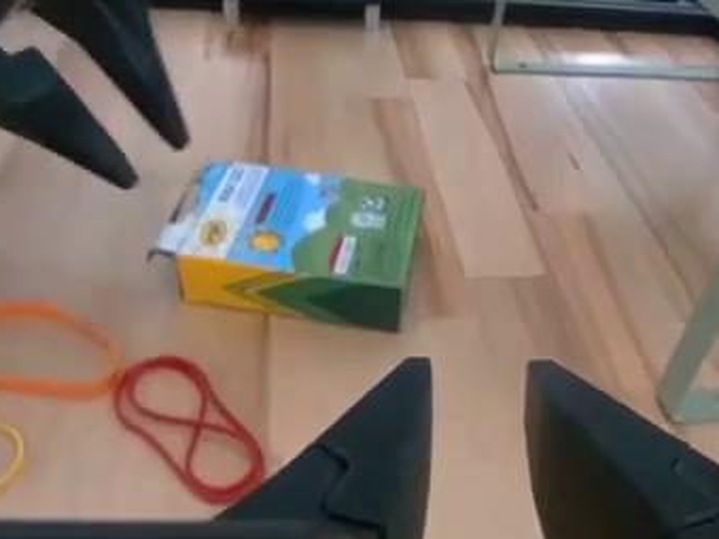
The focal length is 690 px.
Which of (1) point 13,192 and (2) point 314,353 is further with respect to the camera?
(1) point 13,192

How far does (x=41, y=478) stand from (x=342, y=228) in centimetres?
14.9

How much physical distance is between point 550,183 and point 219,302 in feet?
0.68

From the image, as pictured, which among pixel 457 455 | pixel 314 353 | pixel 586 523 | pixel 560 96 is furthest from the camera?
pixel 560 96

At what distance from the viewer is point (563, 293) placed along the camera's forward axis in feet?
1.07

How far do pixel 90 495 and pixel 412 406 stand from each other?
0.629 feet

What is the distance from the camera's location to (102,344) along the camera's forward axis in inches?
11.38

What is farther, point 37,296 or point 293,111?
point 293,111

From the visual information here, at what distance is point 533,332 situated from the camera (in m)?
0.31

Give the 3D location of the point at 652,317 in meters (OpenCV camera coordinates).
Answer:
(0.140, 0.023, 0.317)

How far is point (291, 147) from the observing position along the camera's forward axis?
407 millimetres

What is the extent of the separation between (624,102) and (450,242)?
223 mm

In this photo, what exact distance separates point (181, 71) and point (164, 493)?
1.021 ft

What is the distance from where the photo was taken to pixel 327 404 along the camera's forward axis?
0.891 ft

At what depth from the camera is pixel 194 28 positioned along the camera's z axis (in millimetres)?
519

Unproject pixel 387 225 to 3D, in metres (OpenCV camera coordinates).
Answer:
(0.013, -0.020, 0.310)

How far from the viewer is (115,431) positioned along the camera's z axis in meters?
0.26

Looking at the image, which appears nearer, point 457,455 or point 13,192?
point 457,455

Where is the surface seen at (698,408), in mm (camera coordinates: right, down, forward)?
(142, 58, 275)

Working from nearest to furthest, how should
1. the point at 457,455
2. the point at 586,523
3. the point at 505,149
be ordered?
the point at 586,523 → the point at 457,455 → the point at 505,149

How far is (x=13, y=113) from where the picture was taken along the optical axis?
0.925ft

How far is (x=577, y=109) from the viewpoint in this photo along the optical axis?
1.534 ft

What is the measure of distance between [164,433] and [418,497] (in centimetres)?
19.4
